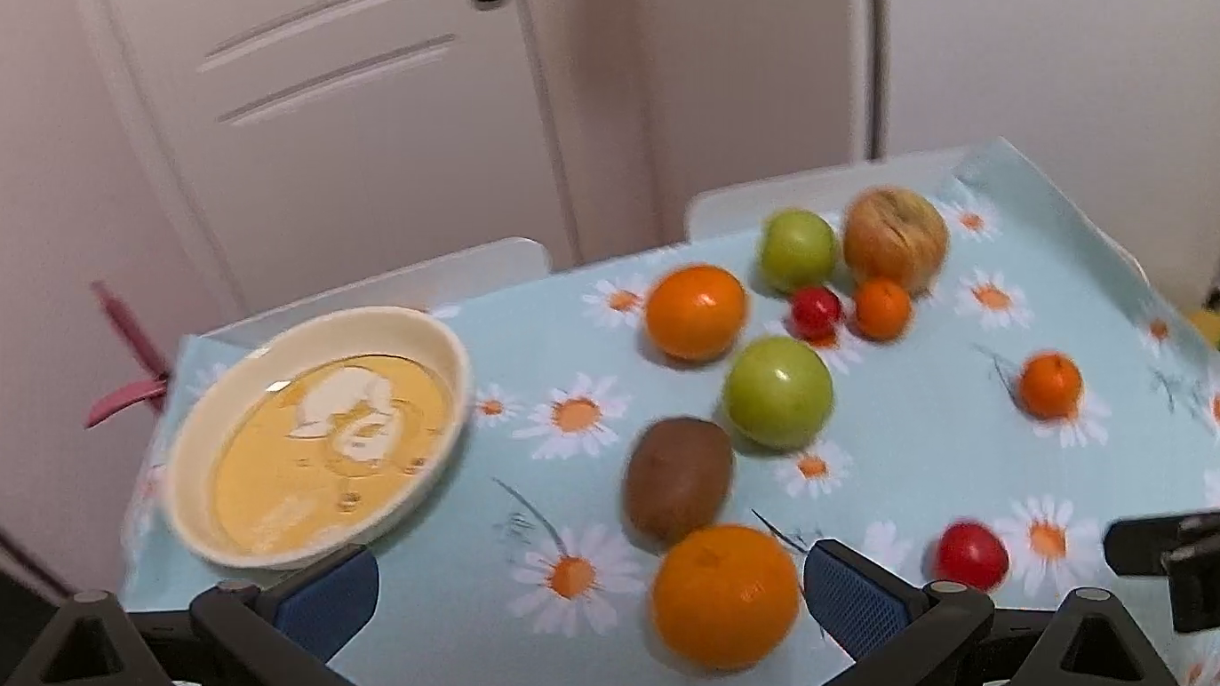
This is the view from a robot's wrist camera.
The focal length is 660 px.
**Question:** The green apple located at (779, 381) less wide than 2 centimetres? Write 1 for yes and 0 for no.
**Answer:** 0

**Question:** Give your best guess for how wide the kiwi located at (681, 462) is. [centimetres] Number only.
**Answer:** 4.7

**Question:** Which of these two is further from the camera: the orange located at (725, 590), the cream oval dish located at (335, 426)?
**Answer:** cream oval dish

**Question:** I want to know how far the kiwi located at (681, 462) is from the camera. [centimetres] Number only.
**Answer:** 29.2

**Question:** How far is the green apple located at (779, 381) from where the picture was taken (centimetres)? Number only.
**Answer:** 30.1

